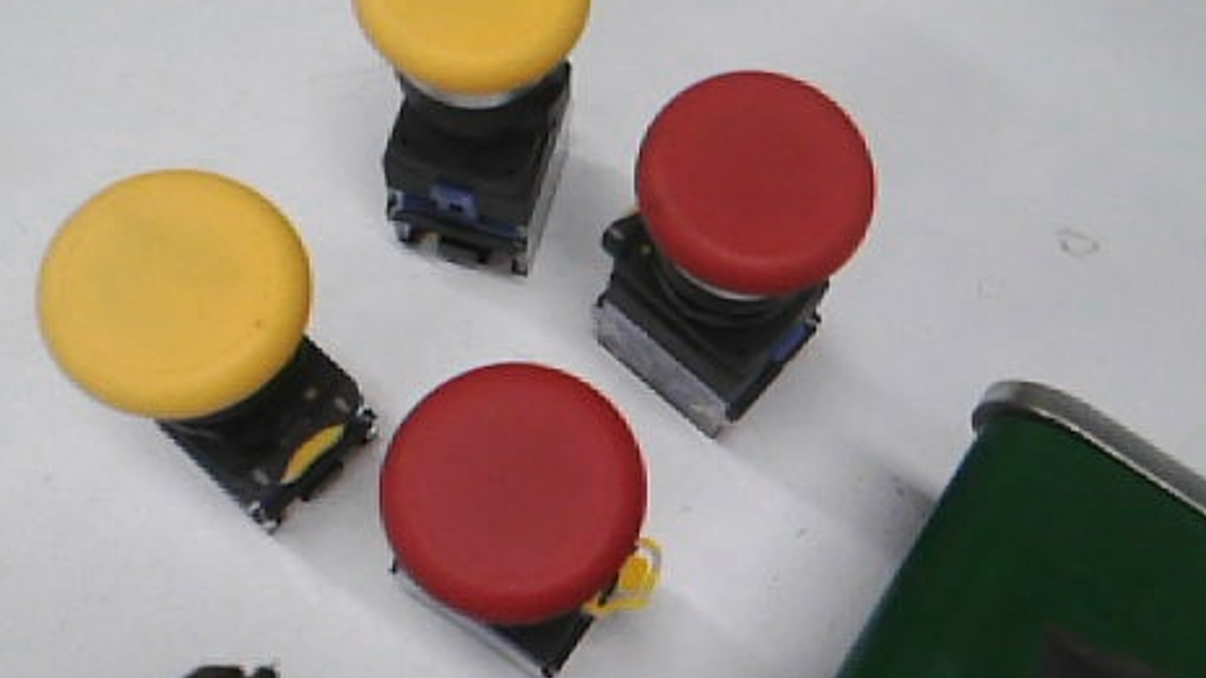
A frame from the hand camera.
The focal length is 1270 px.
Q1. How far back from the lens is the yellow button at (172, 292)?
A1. Approx. 0.184 metres

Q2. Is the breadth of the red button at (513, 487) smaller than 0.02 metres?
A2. No

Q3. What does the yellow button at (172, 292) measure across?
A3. Approx. 0.037 metres

